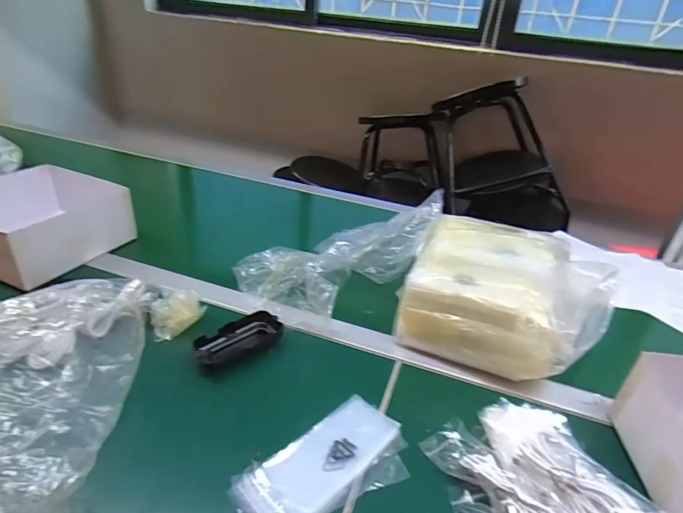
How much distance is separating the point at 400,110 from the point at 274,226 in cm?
111.6

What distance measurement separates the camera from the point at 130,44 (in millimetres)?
2063

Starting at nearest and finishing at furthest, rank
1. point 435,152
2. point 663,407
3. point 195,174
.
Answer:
point 663,407, point 435,152, point 195,174

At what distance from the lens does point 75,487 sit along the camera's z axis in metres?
0.36

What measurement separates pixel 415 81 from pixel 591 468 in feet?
8.67

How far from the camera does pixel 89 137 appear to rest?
2.04 metres

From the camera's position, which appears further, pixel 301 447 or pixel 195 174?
pixel 195 174

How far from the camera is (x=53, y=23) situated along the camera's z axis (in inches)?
67.45

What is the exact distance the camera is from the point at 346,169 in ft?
5.50

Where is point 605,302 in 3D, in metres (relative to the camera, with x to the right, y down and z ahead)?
(0.297, 0.052, 0.485)

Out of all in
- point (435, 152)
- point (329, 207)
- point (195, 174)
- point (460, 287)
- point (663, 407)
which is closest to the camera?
point (663, 407)

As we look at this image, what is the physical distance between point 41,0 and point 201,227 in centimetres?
123.7

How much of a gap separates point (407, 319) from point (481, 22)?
4.694 ft

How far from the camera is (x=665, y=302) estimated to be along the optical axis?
71.8cm

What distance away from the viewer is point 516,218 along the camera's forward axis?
162.6cm

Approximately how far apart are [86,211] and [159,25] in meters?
1.89

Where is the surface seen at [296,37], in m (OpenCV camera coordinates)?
(-0.260, -1.284, 2.528)

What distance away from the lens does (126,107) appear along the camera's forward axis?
2.18m

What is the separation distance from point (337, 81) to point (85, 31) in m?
1.39

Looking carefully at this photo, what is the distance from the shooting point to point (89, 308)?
526mm

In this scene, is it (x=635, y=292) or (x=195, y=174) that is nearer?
(x=635, y=292)

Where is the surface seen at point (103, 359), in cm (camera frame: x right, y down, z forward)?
(-27.5, 11.9, 50.0)

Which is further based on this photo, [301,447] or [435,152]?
[435,152]
